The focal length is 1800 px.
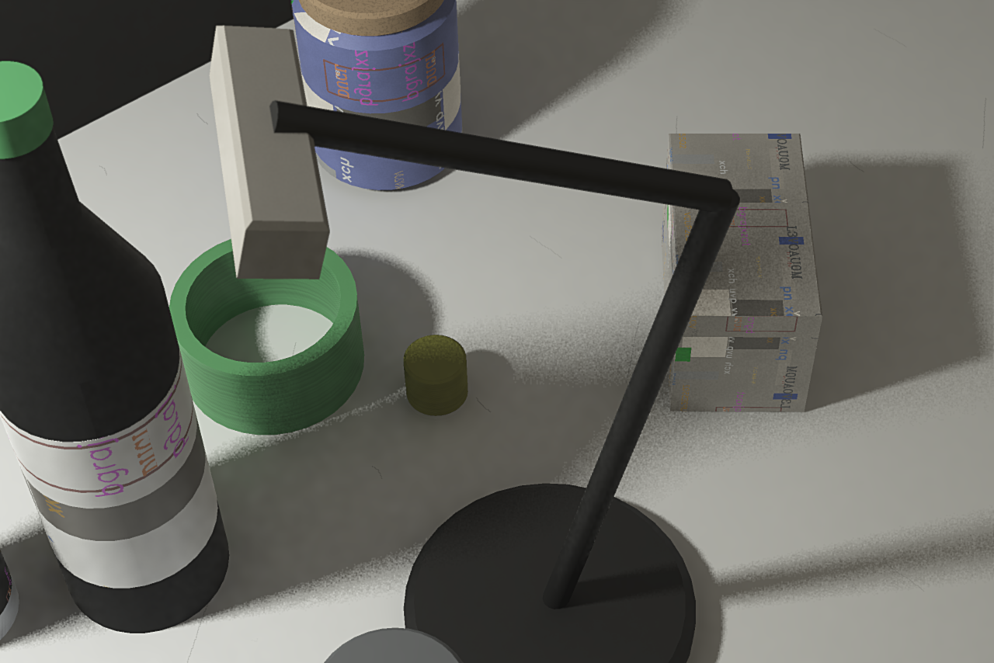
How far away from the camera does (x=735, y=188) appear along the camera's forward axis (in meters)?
0.885

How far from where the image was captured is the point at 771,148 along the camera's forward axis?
0.901 metres

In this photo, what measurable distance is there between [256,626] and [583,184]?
0.324 m

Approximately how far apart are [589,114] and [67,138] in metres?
0.296

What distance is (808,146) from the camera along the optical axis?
1.008 metres

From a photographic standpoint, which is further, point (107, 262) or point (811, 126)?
point (811, 126)

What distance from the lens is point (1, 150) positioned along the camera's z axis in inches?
24.09

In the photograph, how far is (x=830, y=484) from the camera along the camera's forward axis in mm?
865

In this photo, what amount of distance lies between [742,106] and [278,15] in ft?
1.643

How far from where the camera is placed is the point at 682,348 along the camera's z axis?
0.855 m

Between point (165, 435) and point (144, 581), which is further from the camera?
point (144, 581)

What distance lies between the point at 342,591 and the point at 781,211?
27.8 centimetres

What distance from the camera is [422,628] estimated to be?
2.623 feet

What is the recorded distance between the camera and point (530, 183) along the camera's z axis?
0.994 m

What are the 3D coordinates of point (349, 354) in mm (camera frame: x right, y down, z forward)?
(-72, 11, 883)

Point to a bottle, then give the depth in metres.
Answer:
[98, 392], 0.685 metres

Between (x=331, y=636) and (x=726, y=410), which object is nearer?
(x=331, y=636)

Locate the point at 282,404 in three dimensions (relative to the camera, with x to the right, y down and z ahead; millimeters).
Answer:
(-104, 35, 872)
